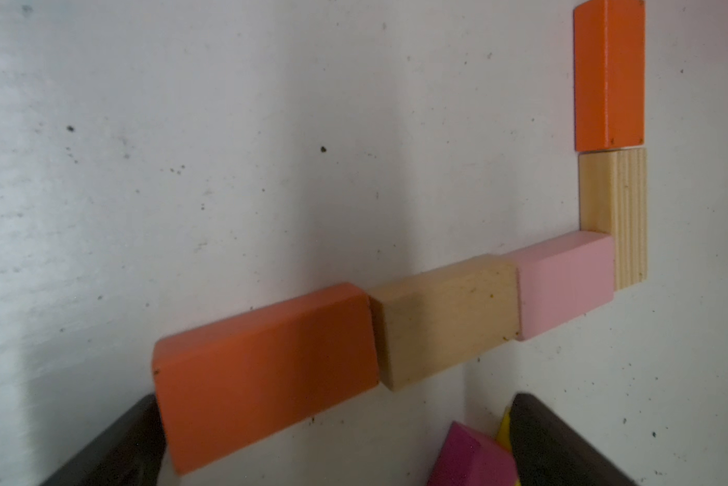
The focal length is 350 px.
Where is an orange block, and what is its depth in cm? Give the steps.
Location: (254, 371)
Endpoints: (160, 410), (373, 344)
Size in the image = sqrt((373 - 160)**2 + (410 - 344)**2) = 223 px
Actual size ~ 6.1 cm
Distance from the camera = focal length * actual size / size in the image = 350 * 6.1 / 223 = 9.6 cm
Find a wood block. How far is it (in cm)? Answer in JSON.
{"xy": [445, 314], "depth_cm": 12.2}
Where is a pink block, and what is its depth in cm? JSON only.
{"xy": [566, 267], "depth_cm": 14.7}
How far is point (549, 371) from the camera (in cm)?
17.3
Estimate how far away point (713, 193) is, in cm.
24.2
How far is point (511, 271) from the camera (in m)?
0.134
